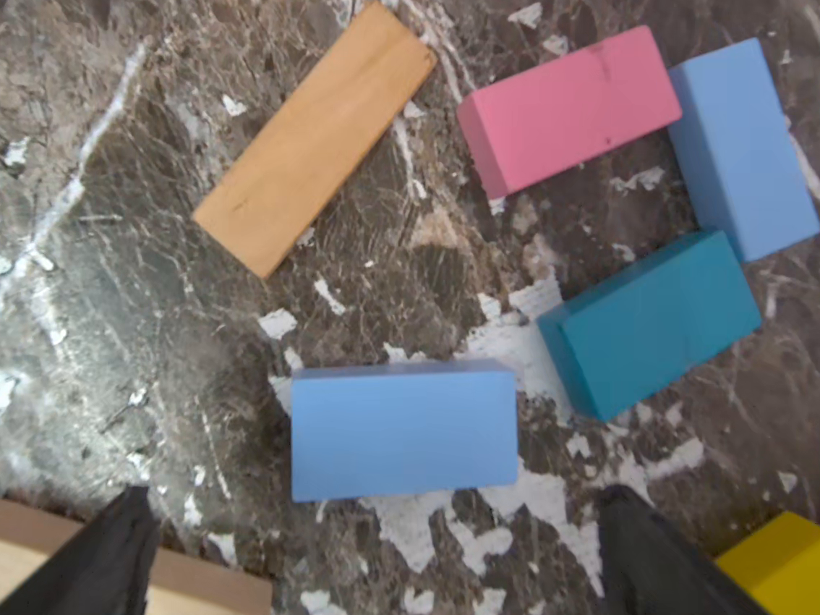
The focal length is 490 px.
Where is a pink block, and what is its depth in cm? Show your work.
Pixel: (579, 105)
Edges: (470, 150), (667, 73)
Apparent span = sqrt((667 - 470)^2 + (150 - 73)^2) = 212 px
True span: about 6.3 cm
Distance = focal length * true span / apparent span = 490 * 6.3 / 212 = 14.6 cm
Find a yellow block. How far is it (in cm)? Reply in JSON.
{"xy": [787, 563], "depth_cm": 14.3}
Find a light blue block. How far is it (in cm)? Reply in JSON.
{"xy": [734, 147], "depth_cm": 14.8}
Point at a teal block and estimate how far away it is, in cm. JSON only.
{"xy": [647, 325], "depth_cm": 14.1}
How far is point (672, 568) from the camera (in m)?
0.073
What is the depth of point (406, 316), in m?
0.145
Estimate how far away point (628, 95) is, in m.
0.143
